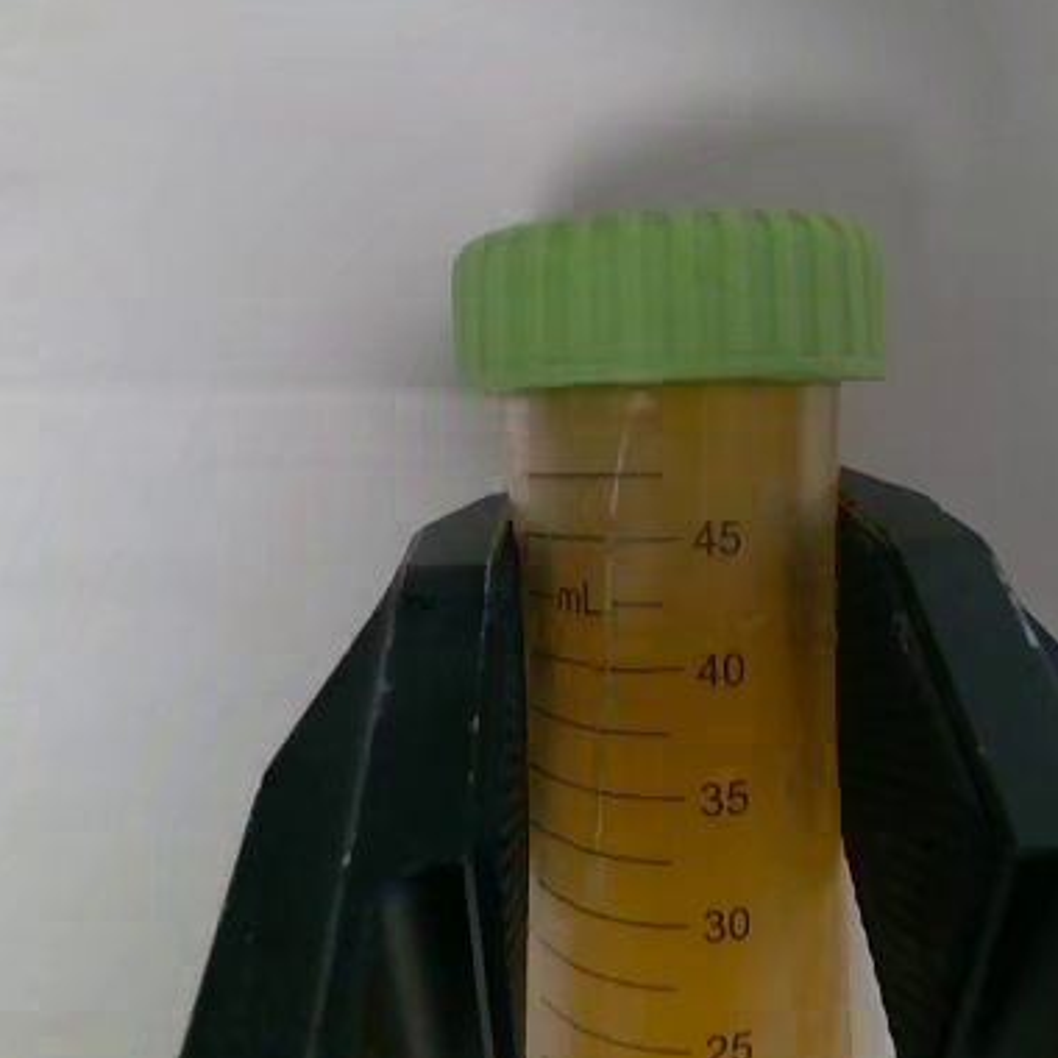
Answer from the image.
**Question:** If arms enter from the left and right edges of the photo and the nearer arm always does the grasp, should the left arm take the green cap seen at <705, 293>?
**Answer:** no

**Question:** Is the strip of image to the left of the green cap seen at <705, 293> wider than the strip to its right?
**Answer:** yes

